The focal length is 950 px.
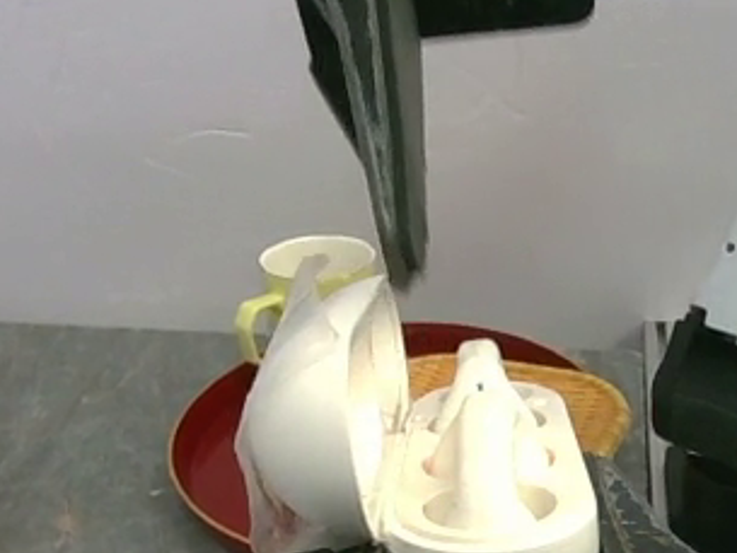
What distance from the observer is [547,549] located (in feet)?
0.300

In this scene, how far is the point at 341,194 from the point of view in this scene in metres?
0.831

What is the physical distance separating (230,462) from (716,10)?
1.596ft

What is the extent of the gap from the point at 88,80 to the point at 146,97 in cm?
5.0

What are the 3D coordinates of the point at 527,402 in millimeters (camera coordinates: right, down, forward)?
(20, 16, 118)

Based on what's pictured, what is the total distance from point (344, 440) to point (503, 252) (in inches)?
28.64

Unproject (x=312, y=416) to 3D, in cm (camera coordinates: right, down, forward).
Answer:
(-0.6, 1.5, 10.2)

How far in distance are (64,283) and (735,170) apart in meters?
0.611

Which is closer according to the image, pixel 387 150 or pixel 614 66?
pixel 387 150

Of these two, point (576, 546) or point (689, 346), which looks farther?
point (689, 346)

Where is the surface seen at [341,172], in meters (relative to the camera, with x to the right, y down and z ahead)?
(-0.020, -0.086, 0.823)

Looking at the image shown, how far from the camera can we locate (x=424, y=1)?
0.201m

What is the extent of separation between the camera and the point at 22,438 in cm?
71.8

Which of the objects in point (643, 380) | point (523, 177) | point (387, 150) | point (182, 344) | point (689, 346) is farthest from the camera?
point (182, 344)

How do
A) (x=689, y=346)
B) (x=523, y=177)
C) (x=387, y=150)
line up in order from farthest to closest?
(x=523, y=177) → (x=689, y=346) → (x=387, y=150)

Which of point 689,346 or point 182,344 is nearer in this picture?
point 689,346

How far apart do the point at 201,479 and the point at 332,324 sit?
1.806 feet

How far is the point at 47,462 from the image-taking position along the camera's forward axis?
0.687 metres

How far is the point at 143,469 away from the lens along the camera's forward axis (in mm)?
667

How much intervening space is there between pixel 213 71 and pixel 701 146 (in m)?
0.401

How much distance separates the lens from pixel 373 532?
0.107 meters

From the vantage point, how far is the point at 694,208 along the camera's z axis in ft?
2.511

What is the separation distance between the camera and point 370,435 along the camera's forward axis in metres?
0.105
